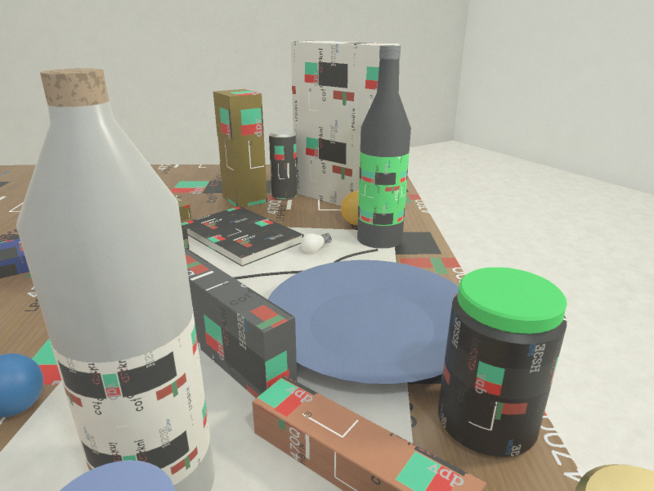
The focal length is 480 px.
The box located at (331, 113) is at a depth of 89.0 cm.
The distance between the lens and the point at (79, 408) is 30.1 cm.
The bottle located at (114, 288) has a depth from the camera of 26.3 cm.
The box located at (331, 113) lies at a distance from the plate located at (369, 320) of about 45.5 cm.
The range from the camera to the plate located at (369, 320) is 58.6 cm.
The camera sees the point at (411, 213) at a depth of 91.6 cm.
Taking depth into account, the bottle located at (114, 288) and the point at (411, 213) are 71.4 cm apart.
